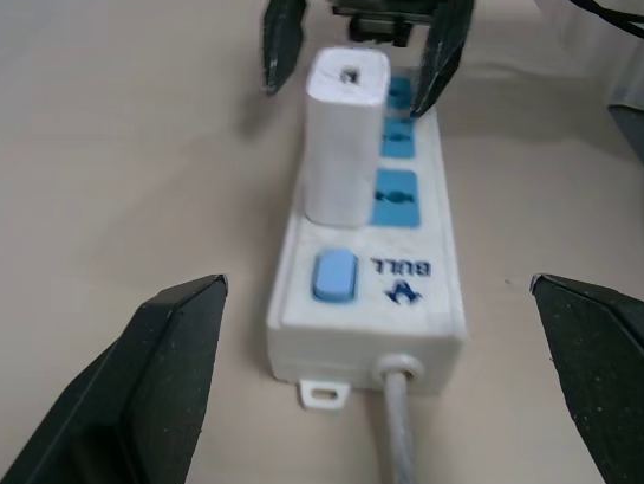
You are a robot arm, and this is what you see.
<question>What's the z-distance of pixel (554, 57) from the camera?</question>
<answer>34.3 cm from the camera.</answer>
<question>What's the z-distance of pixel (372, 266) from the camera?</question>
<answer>15.4 cm from the camera.</answer>
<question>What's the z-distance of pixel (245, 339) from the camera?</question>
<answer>16.4 cm from the camera.</answer>
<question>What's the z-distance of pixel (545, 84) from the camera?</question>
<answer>30.8 cm from the camera.</answer>
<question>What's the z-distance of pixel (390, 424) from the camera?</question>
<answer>14.3 cm from the camera.</answer>
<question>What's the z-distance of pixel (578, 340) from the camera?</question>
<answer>8.2 cm from the camera.</answer>
